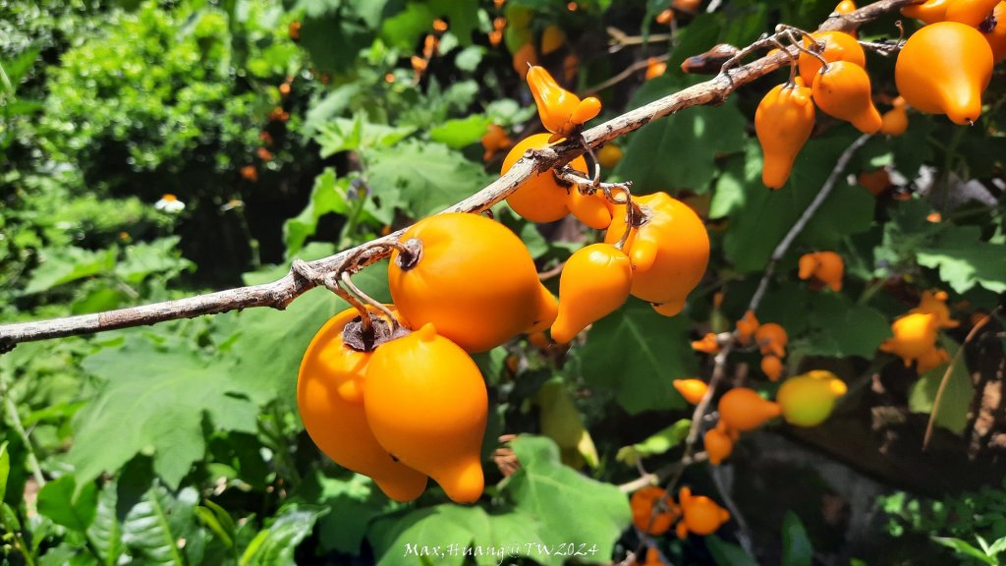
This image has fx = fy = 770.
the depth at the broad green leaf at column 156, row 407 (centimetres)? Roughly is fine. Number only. 49
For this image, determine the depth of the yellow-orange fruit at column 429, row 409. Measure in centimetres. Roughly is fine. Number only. 23
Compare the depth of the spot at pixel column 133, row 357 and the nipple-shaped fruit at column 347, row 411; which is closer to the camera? nipple-shaped fruit at column 347, row 411
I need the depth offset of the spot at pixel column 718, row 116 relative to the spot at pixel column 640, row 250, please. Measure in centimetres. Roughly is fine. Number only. 23
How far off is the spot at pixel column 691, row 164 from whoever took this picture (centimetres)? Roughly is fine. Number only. 48
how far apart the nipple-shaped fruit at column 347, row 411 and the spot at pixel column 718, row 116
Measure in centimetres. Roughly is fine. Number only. 34
